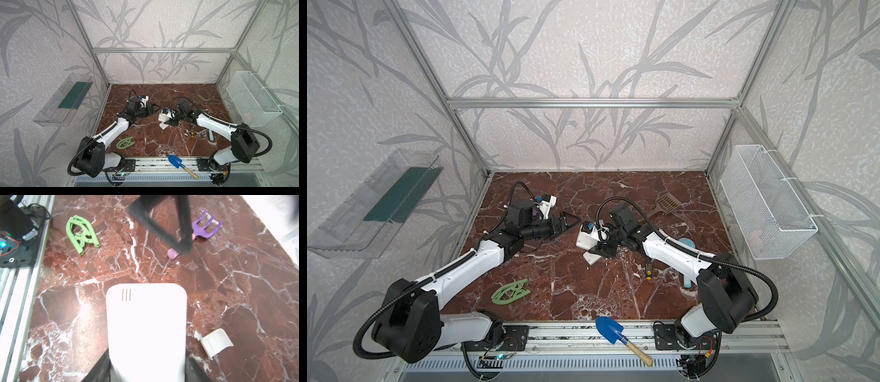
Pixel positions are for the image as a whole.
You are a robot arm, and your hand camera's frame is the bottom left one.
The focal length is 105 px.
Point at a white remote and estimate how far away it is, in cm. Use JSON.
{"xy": [145, 321], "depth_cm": 6.8}
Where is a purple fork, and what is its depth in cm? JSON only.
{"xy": [201, 231], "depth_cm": 32.5}
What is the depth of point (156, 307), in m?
0.067
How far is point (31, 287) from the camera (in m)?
0.237
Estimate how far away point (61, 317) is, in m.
0.219
